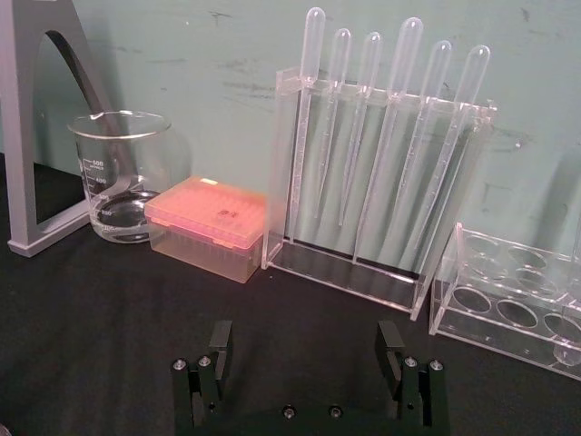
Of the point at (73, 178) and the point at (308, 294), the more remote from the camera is the point at (73, 178).
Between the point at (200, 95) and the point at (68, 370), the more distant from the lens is the point at (200, 95).
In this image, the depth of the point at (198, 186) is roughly 15.1 in.
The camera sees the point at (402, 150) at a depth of 12.6 in.
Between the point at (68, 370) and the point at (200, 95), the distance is 10.8 in.
